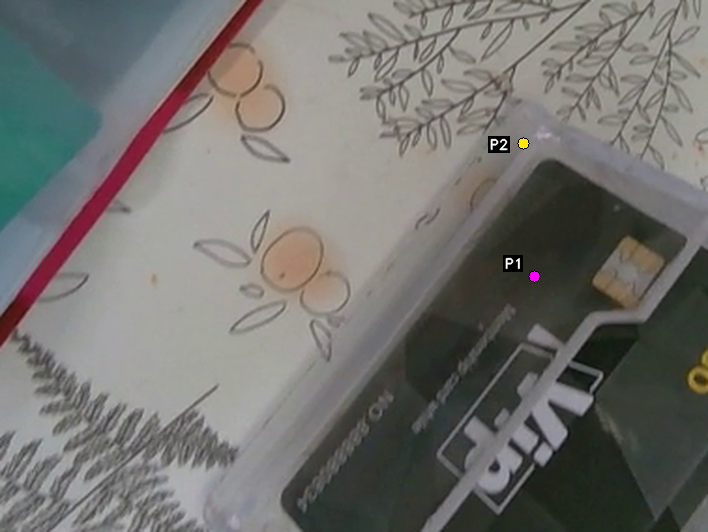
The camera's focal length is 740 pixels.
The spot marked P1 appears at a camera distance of 5 inches.
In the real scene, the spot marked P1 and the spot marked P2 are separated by 1 inch, point to point.
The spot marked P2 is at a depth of 6 inches.
